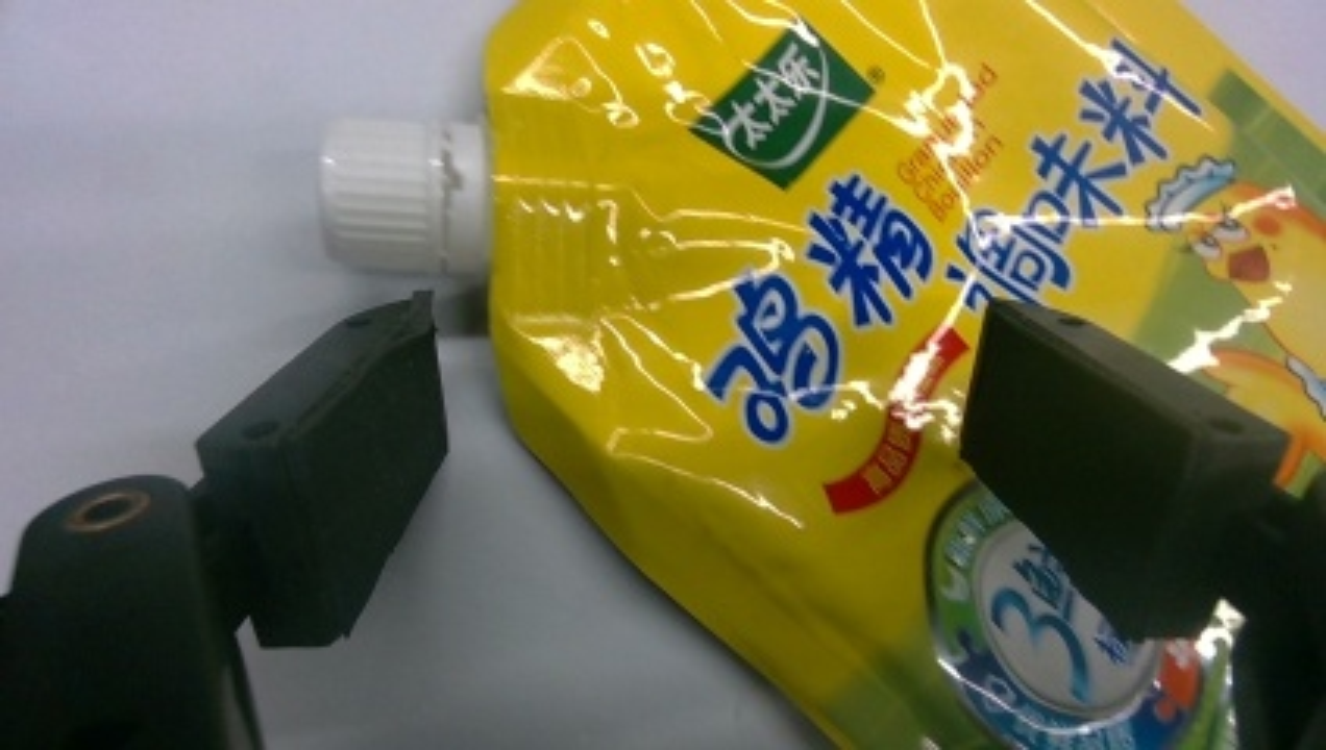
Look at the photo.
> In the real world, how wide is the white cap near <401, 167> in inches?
I'd estimate 0.9 in.
